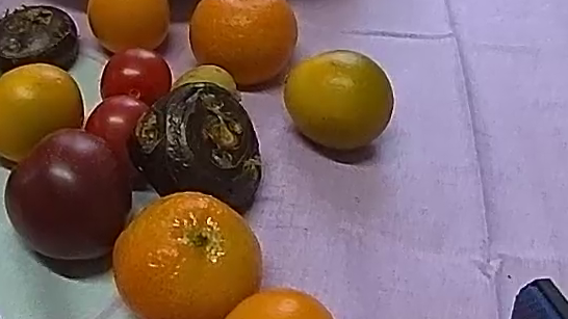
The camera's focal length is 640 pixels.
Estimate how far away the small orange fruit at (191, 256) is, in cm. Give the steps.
Physical span ≈ 4.1 cm
Edges: (135, 311), (237, 213)
Span in pixels = √((237 − 135)² + (311 − 213)²) = 141 px
Depth = focal length × physical span / span in pixels = 640 × 4.1 / 141 = 18.6 cm
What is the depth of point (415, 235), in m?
0.218
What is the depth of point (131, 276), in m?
0.177
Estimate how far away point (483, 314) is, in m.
0.192
